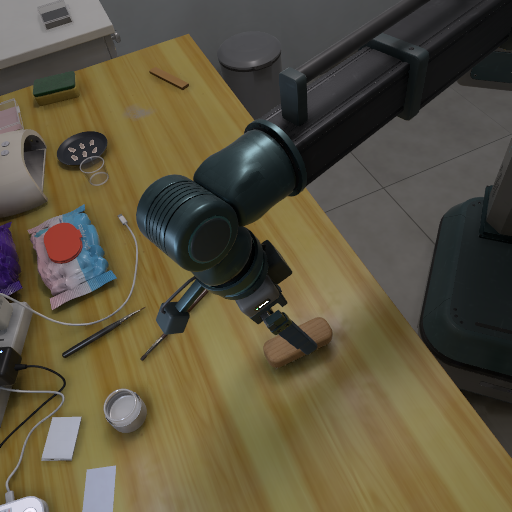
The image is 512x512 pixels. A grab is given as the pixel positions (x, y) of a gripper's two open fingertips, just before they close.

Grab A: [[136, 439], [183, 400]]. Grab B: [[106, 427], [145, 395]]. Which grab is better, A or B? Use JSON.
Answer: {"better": "B", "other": "slips"}

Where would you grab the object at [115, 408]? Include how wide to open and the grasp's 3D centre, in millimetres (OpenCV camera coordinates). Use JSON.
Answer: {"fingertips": [[106, 433], [146, 394]], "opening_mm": 67, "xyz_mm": [-167, 204, 628]}

